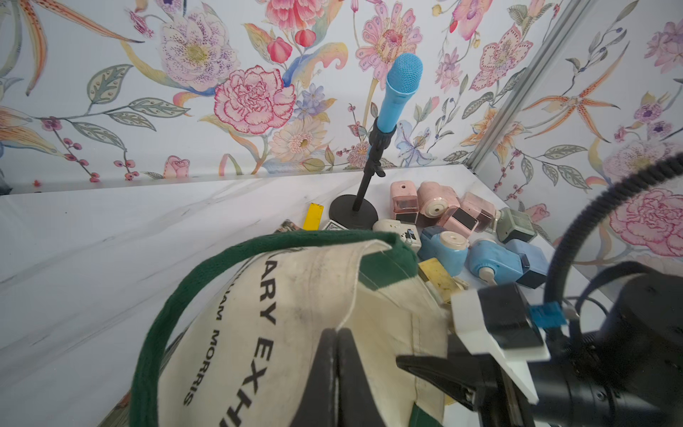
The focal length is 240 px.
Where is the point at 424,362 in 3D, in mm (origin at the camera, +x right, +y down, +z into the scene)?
(78, 131, 218)

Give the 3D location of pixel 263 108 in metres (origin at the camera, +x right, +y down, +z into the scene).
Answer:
(-0.154, -0.192, 0.491)

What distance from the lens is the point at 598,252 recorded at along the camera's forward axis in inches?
23.79

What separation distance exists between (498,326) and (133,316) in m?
0.412

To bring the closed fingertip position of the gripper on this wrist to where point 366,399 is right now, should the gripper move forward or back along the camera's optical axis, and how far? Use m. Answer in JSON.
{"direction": "back", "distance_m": 0.032}

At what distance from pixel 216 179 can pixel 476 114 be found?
0.753 metres

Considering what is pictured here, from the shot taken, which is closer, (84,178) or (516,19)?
(84,178)

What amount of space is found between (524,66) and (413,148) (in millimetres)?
366

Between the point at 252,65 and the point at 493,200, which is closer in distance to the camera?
the point at 252,65

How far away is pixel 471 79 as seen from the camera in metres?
0.637

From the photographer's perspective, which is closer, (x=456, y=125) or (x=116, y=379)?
(x=116, y=379)

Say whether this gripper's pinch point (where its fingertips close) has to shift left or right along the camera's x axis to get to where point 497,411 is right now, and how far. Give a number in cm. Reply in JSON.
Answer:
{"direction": "right", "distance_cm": 12.7}

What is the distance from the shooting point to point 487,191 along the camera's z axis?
0.742 m

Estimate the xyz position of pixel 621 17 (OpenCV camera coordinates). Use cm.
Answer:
(63.0, -39.6, 53.1)

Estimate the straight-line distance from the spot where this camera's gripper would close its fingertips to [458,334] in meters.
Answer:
0.098

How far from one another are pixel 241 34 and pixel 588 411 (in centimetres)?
58.6

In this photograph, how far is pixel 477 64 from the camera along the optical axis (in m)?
0.612

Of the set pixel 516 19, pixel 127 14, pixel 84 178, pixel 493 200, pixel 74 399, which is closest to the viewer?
pixel 74 399

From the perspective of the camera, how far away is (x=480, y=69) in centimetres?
62.7

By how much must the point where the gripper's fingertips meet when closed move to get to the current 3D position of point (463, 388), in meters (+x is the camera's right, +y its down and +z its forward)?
(0.104, 0.090, 0.104)

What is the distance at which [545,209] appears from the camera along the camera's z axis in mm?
699

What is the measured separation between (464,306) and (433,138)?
0.663m

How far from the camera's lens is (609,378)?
7.02 inches

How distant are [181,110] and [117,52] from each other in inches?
4.11

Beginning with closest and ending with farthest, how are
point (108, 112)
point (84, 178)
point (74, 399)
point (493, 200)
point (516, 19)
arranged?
point (74, 399) < point (108, 112) < point (84, 178) < point (516, 19) < point (493, 200)

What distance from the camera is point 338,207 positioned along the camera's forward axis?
521mm

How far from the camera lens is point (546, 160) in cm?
68.5
